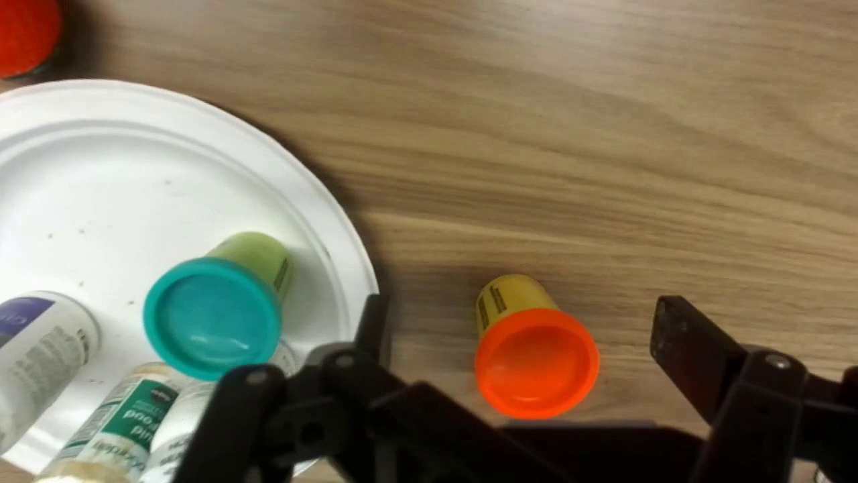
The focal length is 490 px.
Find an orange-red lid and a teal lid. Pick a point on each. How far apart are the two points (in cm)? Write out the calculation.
Orange-red lid: pixel (537, 353), depth: about 20.6 cm
Teal lid: pixel (212, 307), depth: about 19.1 cm
Offset across the image: about 13.1 cm
Depth offset = 20.6 - 19.1 = 1.5 cm
Straight-line distance = sqrt(offset across the image^2 + depth offset^2) = sqrt(13.1^2 + 1.5^2) = 13.2 cm
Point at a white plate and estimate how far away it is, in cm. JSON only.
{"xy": [141, 175], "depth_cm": 22.0}
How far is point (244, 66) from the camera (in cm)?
20.8
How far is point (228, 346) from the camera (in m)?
0.197
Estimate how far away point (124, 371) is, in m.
0.257
